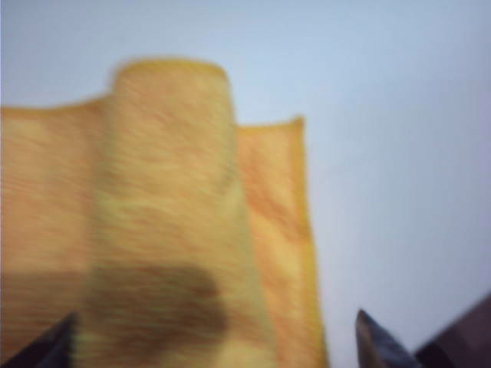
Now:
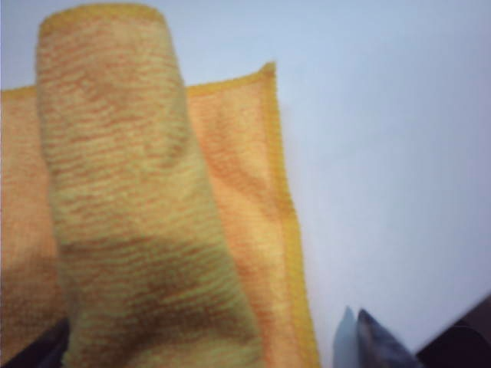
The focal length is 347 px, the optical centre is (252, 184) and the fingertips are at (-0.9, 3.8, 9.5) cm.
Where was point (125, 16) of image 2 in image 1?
[202, 70]
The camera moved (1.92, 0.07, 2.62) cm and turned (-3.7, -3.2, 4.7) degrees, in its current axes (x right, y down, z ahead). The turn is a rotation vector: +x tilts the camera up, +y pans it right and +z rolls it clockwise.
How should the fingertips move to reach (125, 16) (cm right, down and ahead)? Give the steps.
Same point in image 1: (202, 70)
Lens distortion: small
Without the rotation = (202, 70) rotated by (3.7, 3.2, -4.7) degrees = (210, 49)
Shift in x = 210 − 125 = 85 px
Pixels from centre = 210 − 252 = -42 px
Depth = (focal length × move right − pixels from centre × move ahead) ÷ shift = (347 × 1.92 − (-42) × 2.62) ÷ 85 = (666.24 − (-110.04)) ÷ 85 = 776.28 ÷ 85 = 9.1 cm
Right of the camera = (x − centre x) × depth ÷ focal length = (125 − 252) × 9.1 ÷ 347 = -3.3 cm
Down from the camera = (y − centre y) × depth ÷ focal length = (16 − 184) × 9.1 ÷ 347 = -4.4 cm
From the fingertips = (right, down, depth) − fingertips = (-3.3, -4.4, 9.1) − (-0.9, 3.8, 9.5) = (-2.4, -8.2, -0.4) cm
Between the fingers? no
